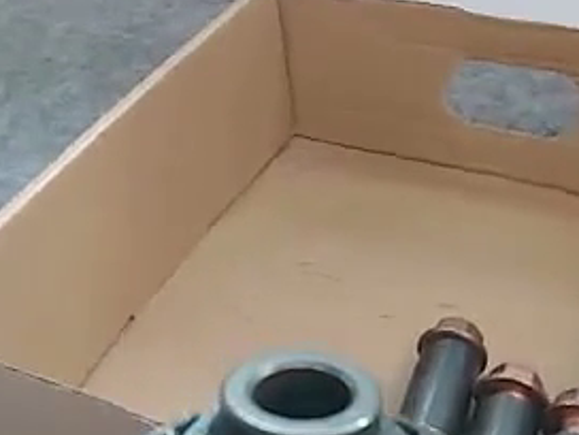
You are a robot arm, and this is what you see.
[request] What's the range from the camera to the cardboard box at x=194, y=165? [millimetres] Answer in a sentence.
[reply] The camera sees the cardboard box at x=194, y=165 at a depth of 337 mm.
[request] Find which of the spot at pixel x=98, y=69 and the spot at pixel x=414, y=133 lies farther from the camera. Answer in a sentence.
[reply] Between the spot at pixel x=98, y=69 and the spot at pixel x=414, y=133, the object deeper in the scene is the spot at pixel x=98, y=69.
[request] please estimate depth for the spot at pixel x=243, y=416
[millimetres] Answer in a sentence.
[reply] From the viewpoint of this photo, the spot at pixel x=243, y=416 is 107 mm away.
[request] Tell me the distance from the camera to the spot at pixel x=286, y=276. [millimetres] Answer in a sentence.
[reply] The spot at pixel x=286, y=276 appears at a camera distance of 335 mm.
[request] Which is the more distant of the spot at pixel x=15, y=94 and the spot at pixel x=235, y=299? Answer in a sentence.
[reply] Comparing how far the spot at pixel x=15, y=94 and the spot at pixel x=235, y=299 are from the camera, the farther is the spot at pixel x=15, y=94.
